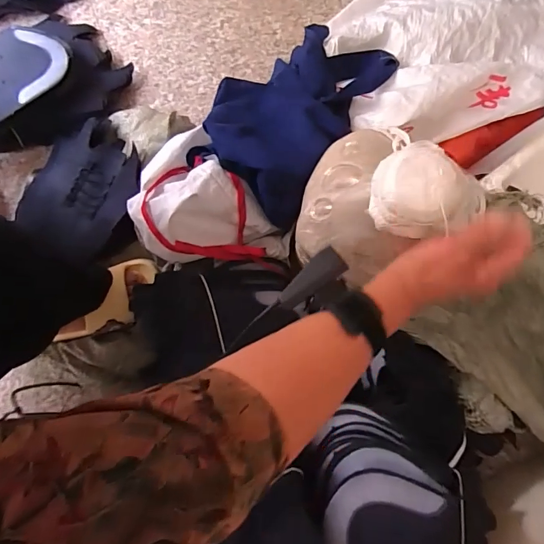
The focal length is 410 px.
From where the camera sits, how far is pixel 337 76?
68.7 centimetres

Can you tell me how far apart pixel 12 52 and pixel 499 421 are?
968 millimetres

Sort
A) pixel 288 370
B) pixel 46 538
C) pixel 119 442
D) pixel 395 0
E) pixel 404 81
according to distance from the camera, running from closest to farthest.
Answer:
pixel 46 538 < pixel 119 442 < pixel 288 370 < pixel 404 81 < pixel 395 0

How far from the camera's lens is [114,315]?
67.4 centimetres

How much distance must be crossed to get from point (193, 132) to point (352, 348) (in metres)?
0.45

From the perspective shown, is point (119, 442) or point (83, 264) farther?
point (83, 264)

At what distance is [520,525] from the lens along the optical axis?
22.60 inches

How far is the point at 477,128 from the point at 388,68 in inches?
7.11

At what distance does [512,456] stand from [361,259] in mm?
519

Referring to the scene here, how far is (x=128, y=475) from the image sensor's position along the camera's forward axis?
22.0 centimetres

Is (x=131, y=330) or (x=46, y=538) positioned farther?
(x=131, y=330)

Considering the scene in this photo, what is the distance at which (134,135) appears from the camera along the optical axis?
26.86 inches

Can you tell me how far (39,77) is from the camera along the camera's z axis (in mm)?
689

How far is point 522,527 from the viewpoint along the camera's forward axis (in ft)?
1.86

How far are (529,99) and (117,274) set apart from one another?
0.75m

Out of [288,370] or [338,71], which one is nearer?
[288,370]

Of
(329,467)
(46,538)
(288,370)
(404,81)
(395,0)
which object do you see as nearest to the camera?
(46,538)

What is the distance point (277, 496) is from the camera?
483mm

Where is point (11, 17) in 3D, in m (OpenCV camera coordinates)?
(-0.519, -0.511, 0.783)

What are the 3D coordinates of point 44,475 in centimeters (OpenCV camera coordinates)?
(-10.1, 8.9, 19.8)

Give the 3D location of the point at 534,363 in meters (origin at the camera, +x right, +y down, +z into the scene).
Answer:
(0.411, 0.140, 0.645)

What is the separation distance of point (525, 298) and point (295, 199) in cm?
39.5

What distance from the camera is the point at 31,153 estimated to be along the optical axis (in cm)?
76.6
